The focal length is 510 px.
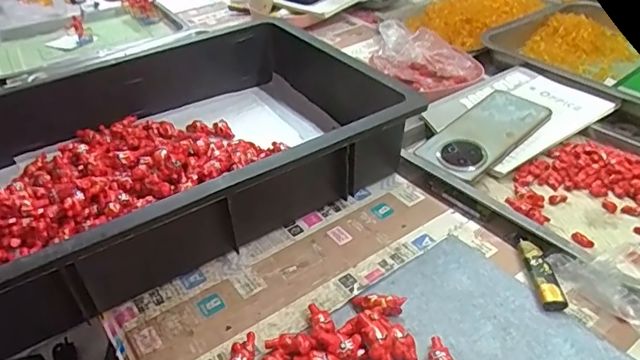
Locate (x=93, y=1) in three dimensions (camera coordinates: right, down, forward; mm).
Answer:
(-515, -408, 1155)

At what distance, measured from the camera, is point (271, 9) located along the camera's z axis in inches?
35.41

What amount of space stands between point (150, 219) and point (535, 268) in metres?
0.313

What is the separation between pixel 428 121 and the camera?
24.06 inches

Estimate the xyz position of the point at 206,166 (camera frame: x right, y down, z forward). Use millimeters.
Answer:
(-110, -13, 493)

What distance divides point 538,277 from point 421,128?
244 mm

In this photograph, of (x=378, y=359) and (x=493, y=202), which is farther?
(x=493, y=202)

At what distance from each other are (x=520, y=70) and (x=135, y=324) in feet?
1.793

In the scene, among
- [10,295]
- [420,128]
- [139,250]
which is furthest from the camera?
[420,128]

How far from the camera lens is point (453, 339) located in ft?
1.271

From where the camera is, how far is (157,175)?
50.9cm

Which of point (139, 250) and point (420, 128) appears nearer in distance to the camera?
point (139, 250)

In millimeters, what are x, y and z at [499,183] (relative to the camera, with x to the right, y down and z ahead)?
(186, 3, 526)

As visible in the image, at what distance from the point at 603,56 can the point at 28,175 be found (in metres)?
0.769

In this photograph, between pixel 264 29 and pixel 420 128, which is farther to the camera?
pixel 264 29

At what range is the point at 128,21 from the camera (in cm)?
110.9

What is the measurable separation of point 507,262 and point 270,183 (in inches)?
8.64

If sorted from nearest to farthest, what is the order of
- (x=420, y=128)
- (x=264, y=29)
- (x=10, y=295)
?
(x=10, y=295), (x=420, y=128), (x=264, y=29)

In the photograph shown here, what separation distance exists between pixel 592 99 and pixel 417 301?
35.8 cm

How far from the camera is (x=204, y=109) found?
67.4cm

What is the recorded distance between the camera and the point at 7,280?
33.7 centimetres

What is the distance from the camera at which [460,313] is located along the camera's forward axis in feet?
1.329

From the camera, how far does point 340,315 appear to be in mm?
411
